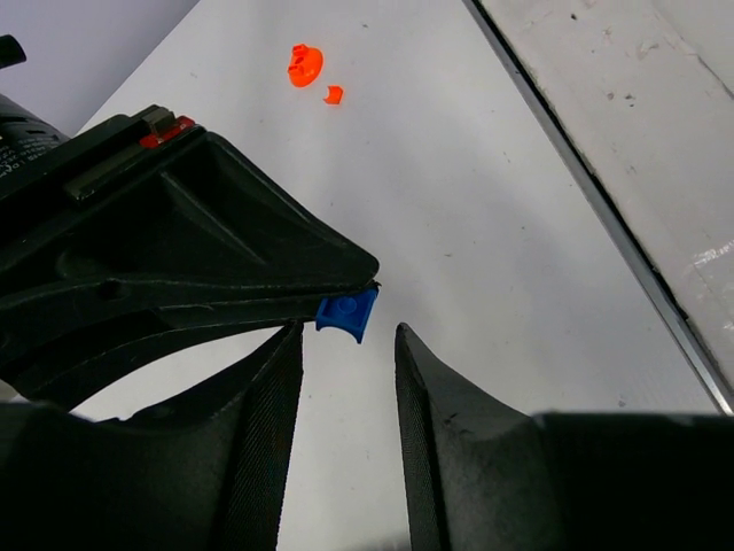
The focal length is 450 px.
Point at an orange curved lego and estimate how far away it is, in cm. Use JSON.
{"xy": [306, 60], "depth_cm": 48.7}
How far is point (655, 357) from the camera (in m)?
0.28
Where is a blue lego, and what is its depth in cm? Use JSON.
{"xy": [342, 312], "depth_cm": 14.3}
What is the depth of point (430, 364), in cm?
10.7
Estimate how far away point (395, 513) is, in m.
0.35
